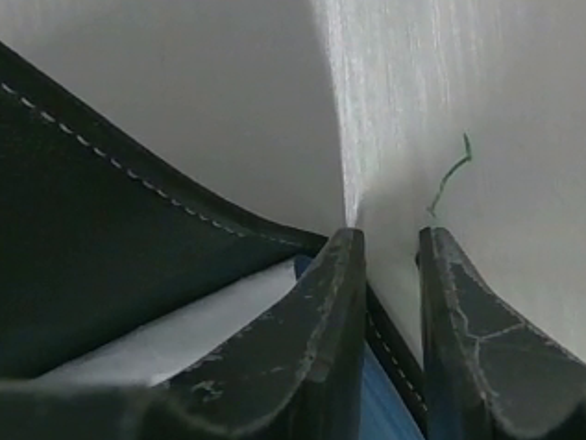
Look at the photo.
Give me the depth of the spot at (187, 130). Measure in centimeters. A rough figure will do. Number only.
16

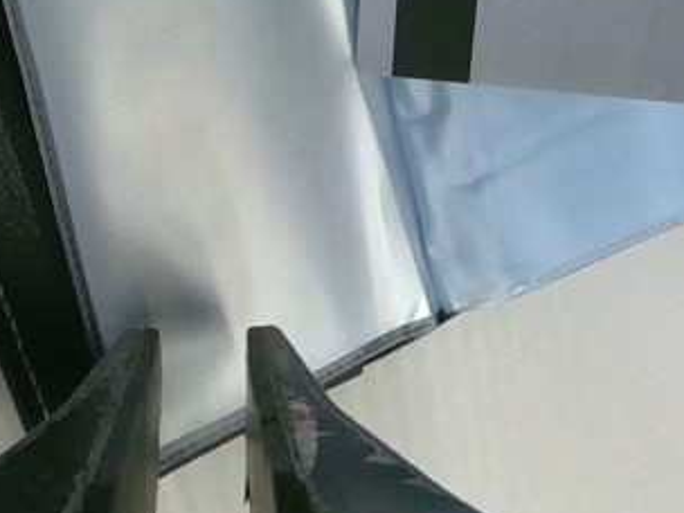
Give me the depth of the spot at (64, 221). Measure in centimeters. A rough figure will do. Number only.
14

